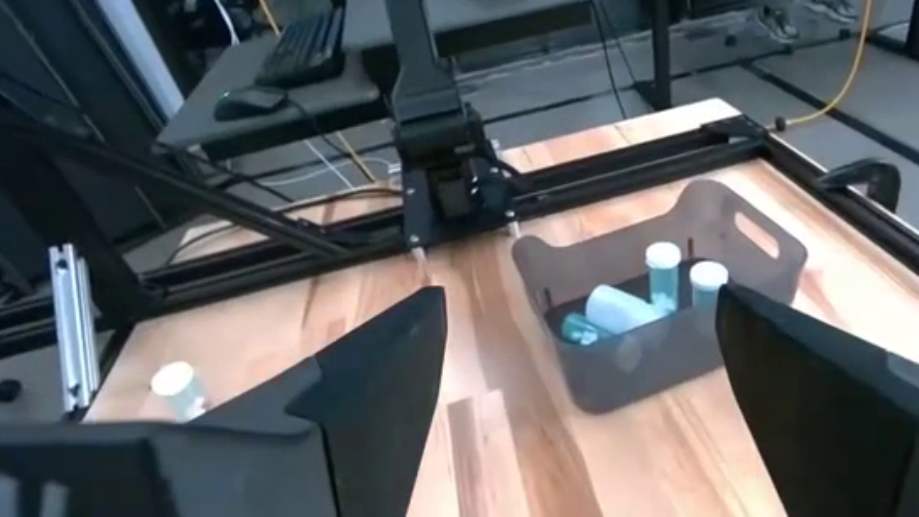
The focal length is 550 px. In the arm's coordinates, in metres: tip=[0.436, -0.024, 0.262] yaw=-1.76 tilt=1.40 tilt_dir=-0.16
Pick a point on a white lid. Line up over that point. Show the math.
White lid: at (663, 254)
Where the gripper would land: below the picture
Error right in the picture ≈ 0.059 m
Error up in the picture ≈ 0.271 m
Picture right, in the arm's axes = (cos(yaw), sin(yaw)) = (cos(-1.76), sin(-1.76)) = (-0.188, -0.982)
Picture up, in the arm's axes = (-sin(yaw), cos(yaw)) = (0.982, -0.188)
Move = error right × picture right + error up × picture up = 0.059 × (-0.188, -0.982) + 0.271 × (0.982, -0.188) = (0.255, -0.109) m
New position = tip + move = (0.436, -0.024) + (0.255, -0.109) = (0.691, -0.133) m
Length of the move = √(0.255² + (-0.109)²) = 0.277 m
Lined up before the move (within 0.02 m)? 0.277 ≥ 0.02, so no
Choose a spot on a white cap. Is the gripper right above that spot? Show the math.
White cap: at (174, 375)
Where the gripper would land: below the picture
Error right in the picture ≈ -0.319 m
Error up in the picture ≈ 0.205 m
Picture right, in the arm's axes = (cos(yaw), sin(yaw)) = (cos(-1.76), sin(-1.76)) = (-0.188, -0.982)
Picture up, in the arm's axes = (-sin(yaw), cos(yaw)) = (0.982, -0.188)
Move = error right × picture right + error up × picture up = -0.319 × (-0.188, -0.982) + 0.205 × (0.982, -0.188) = (0.261, 0.275) m
New position = tip + move = (0.436, -0.024) + (0.261, 0.275) = (0.697, 0.251) m
Length of the move = √(0.261² + 0.275²) = 0.379 m
Lined up (within 0.02 m)? 0.379 ≥ 0.02, so no
